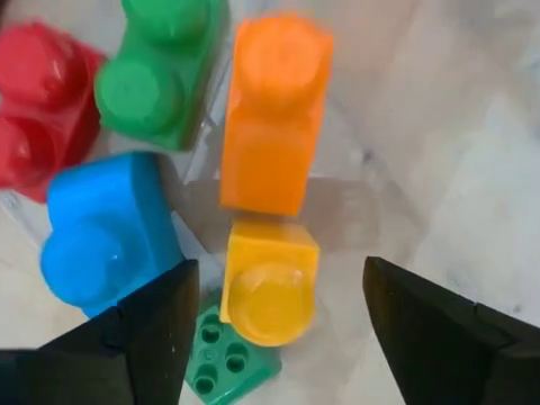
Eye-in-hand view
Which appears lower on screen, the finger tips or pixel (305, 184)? The finger tips
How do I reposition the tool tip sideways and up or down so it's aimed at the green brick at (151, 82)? Left by 4.0 cm, up by 5.3 cm
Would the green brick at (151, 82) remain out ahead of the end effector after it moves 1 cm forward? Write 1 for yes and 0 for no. 1
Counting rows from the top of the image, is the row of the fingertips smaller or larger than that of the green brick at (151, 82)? Larger
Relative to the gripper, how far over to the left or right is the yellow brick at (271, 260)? Left by 0.2 cm
